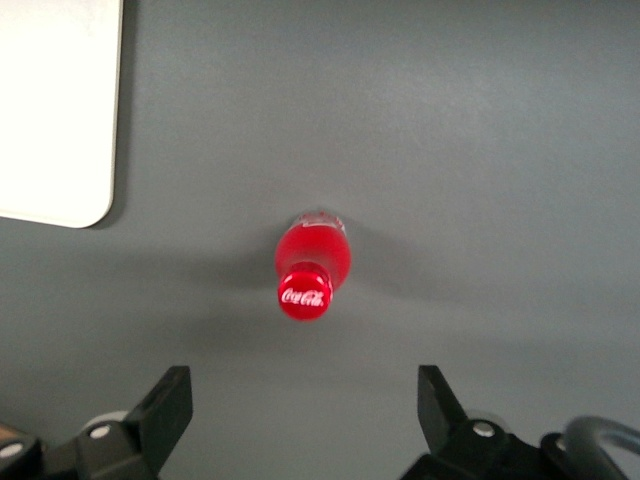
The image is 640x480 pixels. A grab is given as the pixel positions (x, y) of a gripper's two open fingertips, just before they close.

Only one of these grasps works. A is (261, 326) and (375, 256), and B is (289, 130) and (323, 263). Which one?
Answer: A

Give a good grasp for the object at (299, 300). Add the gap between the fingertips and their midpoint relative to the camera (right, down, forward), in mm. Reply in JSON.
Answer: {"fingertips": [[268, 252], [354, 280]], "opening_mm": 49, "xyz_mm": [-7, 14, 210]}

